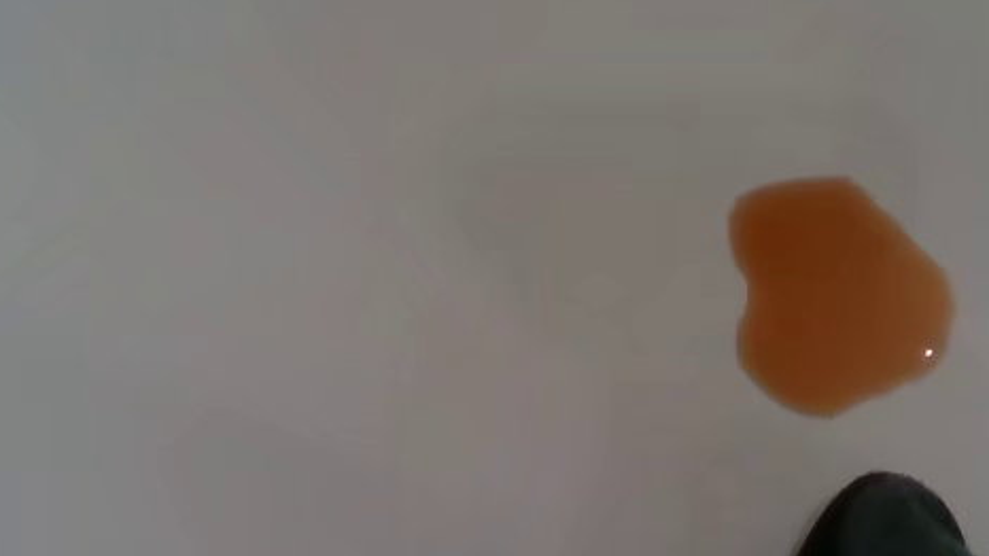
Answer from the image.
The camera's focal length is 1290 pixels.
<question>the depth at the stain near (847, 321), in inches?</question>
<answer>10.2 inches</answer>
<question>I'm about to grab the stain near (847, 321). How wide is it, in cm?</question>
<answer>4.2 centimeters</answer>
